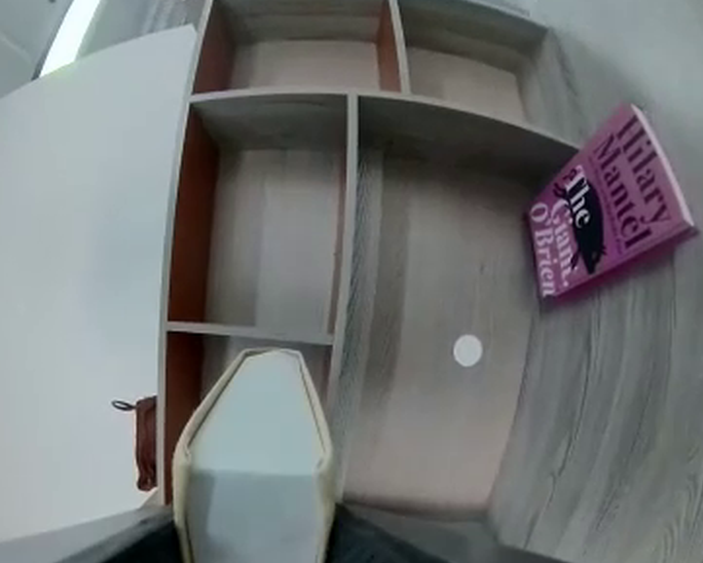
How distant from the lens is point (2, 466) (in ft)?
0.997

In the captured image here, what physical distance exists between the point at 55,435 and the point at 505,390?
2.983ft

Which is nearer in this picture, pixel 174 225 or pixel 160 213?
pixel 174 225

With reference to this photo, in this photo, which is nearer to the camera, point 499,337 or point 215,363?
point 215,363

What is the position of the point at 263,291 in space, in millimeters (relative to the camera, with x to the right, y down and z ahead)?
(-134, 12, 449)

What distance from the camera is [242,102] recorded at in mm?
364

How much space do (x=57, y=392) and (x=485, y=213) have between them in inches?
34.80

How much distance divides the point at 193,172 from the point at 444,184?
0.382 meters

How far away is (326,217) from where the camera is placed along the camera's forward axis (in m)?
0.476

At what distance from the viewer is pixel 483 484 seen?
1.498 ft

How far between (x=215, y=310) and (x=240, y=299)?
0.152 ft

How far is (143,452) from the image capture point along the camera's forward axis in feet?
0.884

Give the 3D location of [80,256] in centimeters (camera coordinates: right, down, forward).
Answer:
(-50.4, -8.4, 42.3)

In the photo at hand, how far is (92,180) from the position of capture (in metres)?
0.447

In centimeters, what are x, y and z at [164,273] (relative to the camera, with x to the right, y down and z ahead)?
(-22.1, -2.0, 31.3)

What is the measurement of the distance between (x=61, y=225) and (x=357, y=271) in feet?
1.946

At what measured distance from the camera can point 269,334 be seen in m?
0.314

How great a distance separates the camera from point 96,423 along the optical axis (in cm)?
37.8

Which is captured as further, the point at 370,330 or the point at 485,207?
the point at 485,207

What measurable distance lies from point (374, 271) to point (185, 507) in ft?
1.410

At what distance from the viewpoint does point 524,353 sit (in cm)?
49.1
